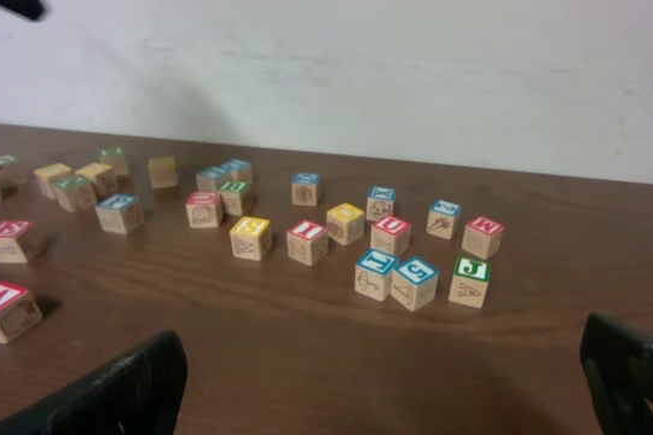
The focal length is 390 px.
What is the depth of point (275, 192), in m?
0.512
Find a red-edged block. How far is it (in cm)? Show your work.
Position in the image: (15, 312)
Opposite edges: (15, 285), (15, 337)
Apparent span = 337 - 285 = 52 px
True span ~ 3.9 cm
Distance from the camera = focal length * true span / apparent span = 390 * 3.9 / 52 = 29.2 cm
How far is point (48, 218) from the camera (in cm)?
43.6
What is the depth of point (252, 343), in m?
0.304
